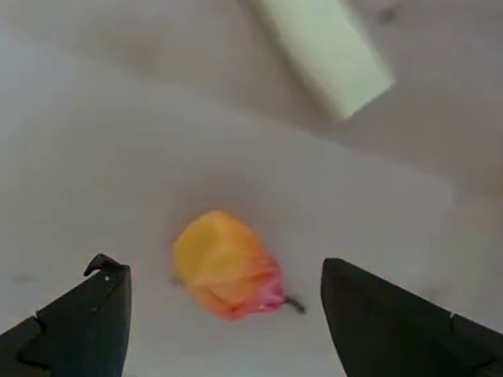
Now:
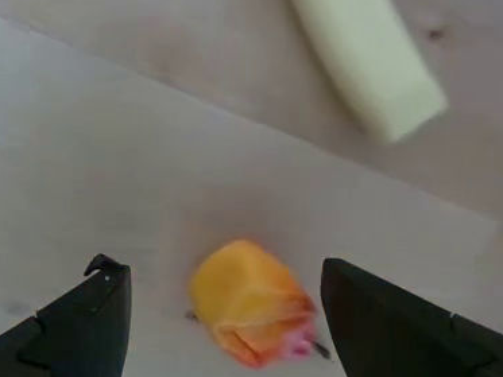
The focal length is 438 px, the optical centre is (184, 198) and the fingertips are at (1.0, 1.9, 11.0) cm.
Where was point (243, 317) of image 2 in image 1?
[212, 274]
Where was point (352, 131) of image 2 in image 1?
[311, 108]
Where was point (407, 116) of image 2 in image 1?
[356, 96]
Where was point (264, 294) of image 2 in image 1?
[230, 253]
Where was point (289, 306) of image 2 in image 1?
[257, 264]
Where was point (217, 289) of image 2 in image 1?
[191, 253]
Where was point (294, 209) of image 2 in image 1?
[262, 180]
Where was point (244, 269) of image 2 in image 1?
[217, 235]
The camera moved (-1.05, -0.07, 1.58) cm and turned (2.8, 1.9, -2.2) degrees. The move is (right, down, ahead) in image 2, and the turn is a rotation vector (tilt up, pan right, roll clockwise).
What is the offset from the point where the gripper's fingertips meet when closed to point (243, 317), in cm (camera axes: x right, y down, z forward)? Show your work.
Same point in image 1: (212, 274)
Lens distortion: small
Corrected for the turn = (212, 274) rotated by (-2.8, -1.9, 2.2) degrees = (194, 297)
Shift in x = 194 - 243 = -49 px
Pixels from centre = 194 - 184 = 10 px
Depth = (focal length * move right - pixels from centre * move ahead) / shift = (438 * (-1.05) - 10 * 1.58) / (-49) = (-459.9 - 15.8) / (-49) = -475.7 / (-49) = 9.7 cm
Right of the camera = (x - centre x) * depth / focal length = (243 - 184) * 9.7 / 438 = 1.3 cm
Down from the camera = (y - centre y) * depth / focal length = (317 - 198) * 9.7 / 438 = 2.6 cm
From the fingertips = (right, down, depth) - fingertips = (1.3, 2.6, 9.7) - (1.0, 1.9, 11.0) = (0.3, 0.7, -1.3) cm
Between the fingers? yes
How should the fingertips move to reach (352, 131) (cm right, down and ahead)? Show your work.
Same point in image 1: (311, 108)
Lens distortion: small
Corrected for the turn = (311, 108) rotated by (-2.8, -1.9, 2.2) degrees = (297, 135)
Shift in x = 297 - 352 = -55 px
Pixels from centre = 297 - 184 = 113 px
Depth = (focal length * move right - pixels from centre * move ahead) / shift = (438 * (-1.05) - 113 * 1.58) / (-55) = (-459.9 - 178.54) / (-55) = -638.44 / (-55) = 11.6 cm
Right of the camera = (x - centre x) * depth / focal length = (352 - 184) * 11.6 / 438 = 4.4 cm
Down from the camera = (y - centre y) * depth / focal length = (131 - 198) * 11.6 / 438 = -1.8 cm
From the fingertips = (right, down, depth) - fingertips = (4.4, -1.8, 11.6) - (1.0, 1.9, 11.0) = (3.4, -3.7, 0.6) cm
Between the fingers? no
